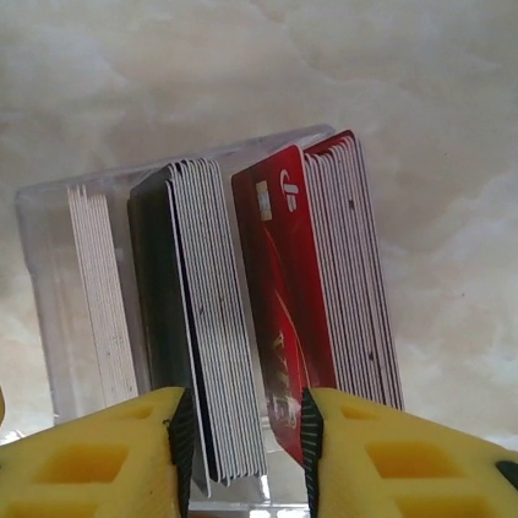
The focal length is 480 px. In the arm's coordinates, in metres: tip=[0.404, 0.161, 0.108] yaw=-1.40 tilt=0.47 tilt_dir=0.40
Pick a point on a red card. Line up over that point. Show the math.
Red card: pixel (288, 285)
Going straight down, the gripper lands at: (262, 363)
Offset right in the picture ≈ 0.007 m
Offset up in the picture ≈ 0.021 m
Picture right, in the arm's axes = (cos(yaw), sin(yaw)) = (cos(-1.40), sin(-1.40)) = (0.170, -0.985)
Picture up, in the arm's axes = (-sin(yaw), cos(yaw)) = (0.985, 0.170)
Move = offset right · picture right + offset up · picture up = 0.007 · (0.170, -0.985) + 0.021 · (0.985, 0.170) = (0.022, -0.003) m
New position = tip + move = (0.404, 0.161) + (0.022, -0.003) = (0.426, 0.158) m
Distance to move = √(0.022² + (-0.003)²) = 0.022 m
Lined up to begin with (within 0.02 m)? 0.022 ≥ 0.02, so no
